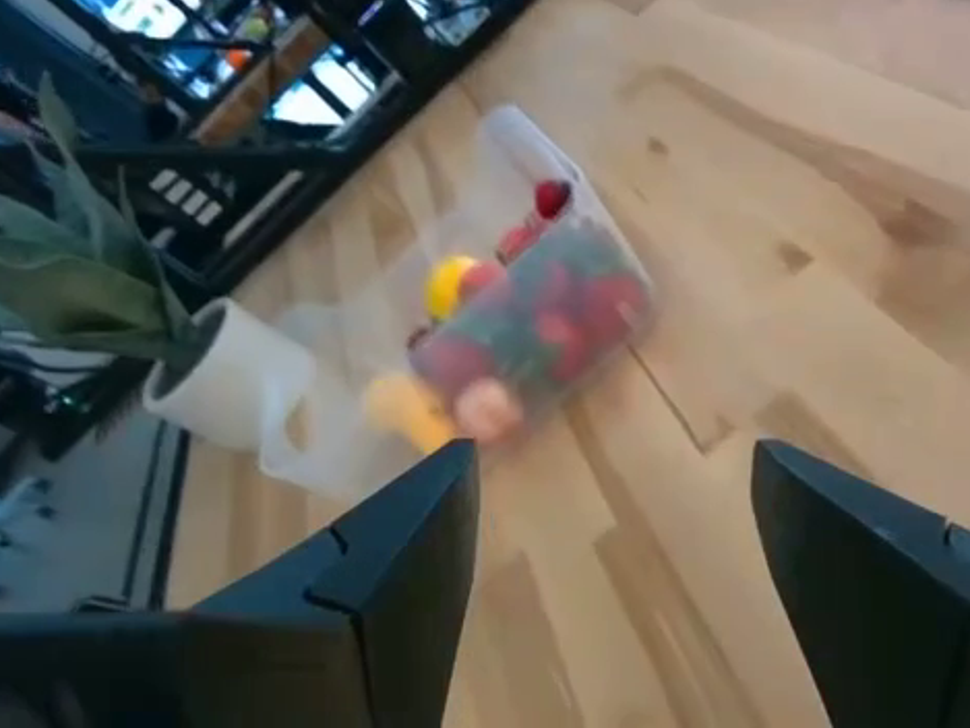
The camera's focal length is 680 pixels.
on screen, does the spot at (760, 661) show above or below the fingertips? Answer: below
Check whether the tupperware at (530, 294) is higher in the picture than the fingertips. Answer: yes
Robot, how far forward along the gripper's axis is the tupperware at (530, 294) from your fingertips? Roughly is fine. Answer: 0.19 m
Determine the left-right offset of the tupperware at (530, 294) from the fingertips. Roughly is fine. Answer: 0.03 m left
